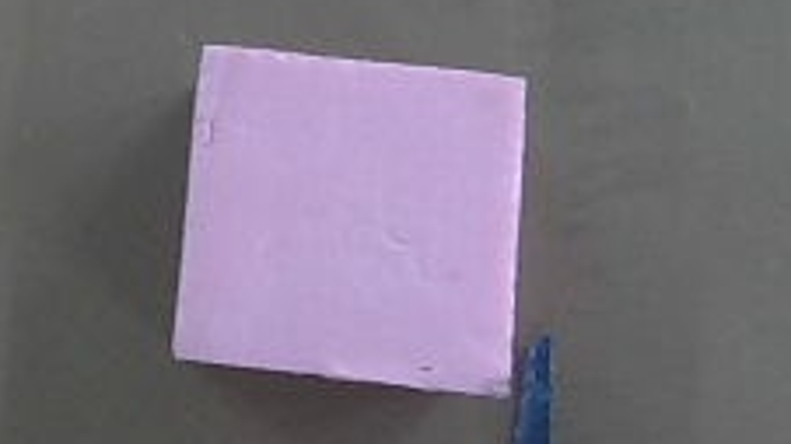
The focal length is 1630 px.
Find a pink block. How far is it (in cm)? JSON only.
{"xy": [351, 197], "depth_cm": 30.3}
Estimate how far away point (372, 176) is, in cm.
30.4
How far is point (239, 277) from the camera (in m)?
0.300
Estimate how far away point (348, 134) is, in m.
0.305
